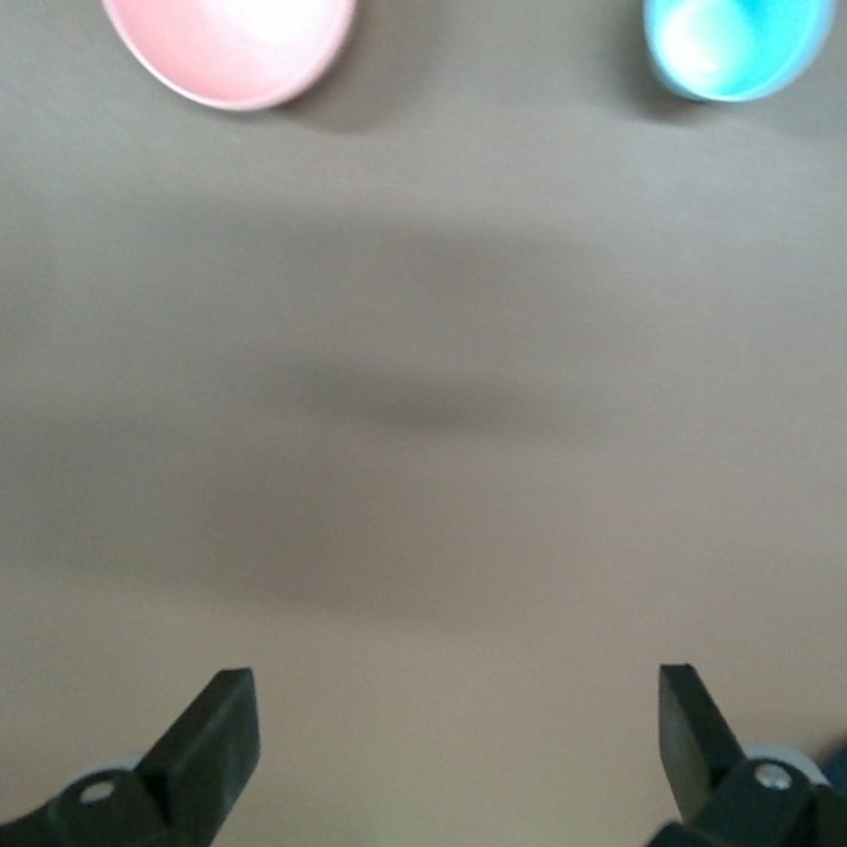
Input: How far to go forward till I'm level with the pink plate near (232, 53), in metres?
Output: Approx. 0.264m.
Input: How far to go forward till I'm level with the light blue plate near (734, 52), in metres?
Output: Approx. 0.233m.
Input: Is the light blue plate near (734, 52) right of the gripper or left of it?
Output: Right.
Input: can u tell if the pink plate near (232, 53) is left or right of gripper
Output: Left.
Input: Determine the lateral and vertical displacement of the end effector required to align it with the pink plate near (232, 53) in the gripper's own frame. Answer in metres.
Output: 0.147m to the left and 0.249m up.
